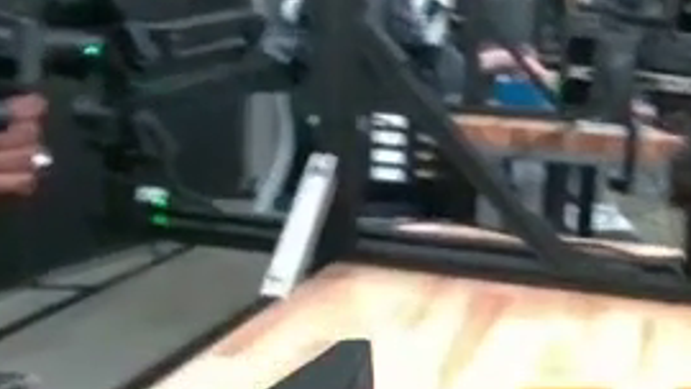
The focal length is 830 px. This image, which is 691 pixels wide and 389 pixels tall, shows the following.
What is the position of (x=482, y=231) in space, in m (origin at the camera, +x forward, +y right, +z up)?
(0.889, 0.149, -0.040)

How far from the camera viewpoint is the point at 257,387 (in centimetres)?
57.6

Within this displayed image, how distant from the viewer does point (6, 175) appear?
1.874 feet

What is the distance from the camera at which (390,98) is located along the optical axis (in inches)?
31.02

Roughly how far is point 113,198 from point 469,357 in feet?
1.585

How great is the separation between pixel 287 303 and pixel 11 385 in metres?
0.293

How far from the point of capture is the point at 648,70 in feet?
1.856

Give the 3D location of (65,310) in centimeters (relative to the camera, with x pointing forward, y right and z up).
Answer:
(295.2, -90.9, -39.2)

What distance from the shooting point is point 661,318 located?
0.683 meters

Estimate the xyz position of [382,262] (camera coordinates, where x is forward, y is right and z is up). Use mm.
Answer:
(828, 39, -67)

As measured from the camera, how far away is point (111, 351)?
2627 mm

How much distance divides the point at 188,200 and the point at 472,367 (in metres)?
0.441

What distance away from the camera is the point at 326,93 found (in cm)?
80.4

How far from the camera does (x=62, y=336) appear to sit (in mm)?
2752

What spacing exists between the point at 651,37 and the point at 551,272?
26.9 cm

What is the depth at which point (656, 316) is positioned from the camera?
0.691 m
